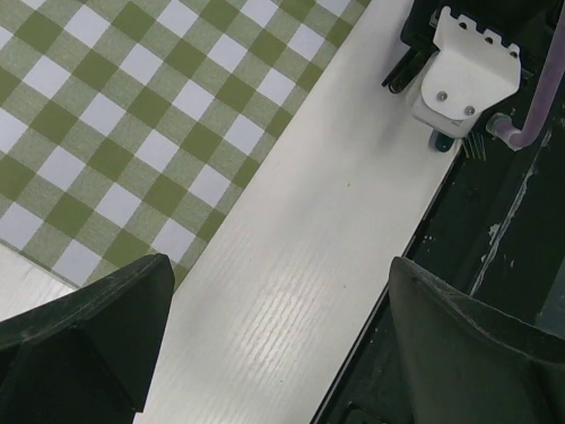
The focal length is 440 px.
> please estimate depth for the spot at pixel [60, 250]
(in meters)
Around 0.317 meters
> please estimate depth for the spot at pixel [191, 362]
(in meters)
Around 0.327 meters
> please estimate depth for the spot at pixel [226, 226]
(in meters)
Around 0.345 meters
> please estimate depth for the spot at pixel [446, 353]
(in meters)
Around 0.090 meters
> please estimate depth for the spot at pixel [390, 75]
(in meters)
Around 0.387 meters
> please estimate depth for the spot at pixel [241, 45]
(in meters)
Around 0.365 meters
